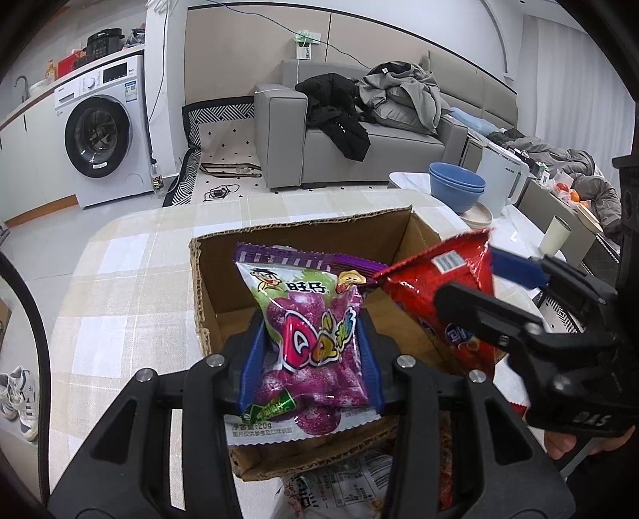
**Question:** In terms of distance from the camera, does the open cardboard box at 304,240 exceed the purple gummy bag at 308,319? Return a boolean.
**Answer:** True

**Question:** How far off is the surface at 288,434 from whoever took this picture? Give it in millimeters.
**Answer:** About 83 millimeters

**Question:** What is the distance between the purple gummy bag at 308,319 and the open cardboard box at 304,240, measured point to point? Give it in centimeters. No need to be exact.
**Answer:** About 14 centimeters

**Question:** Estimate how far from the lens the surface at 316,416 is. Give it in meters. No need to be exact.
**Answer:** About 0.09 meters

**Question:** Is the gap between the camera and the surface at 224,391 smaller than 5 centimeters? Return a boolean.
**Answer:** False

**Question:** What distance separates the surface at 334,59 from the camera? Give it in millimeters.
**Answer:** About 1770 millimeters

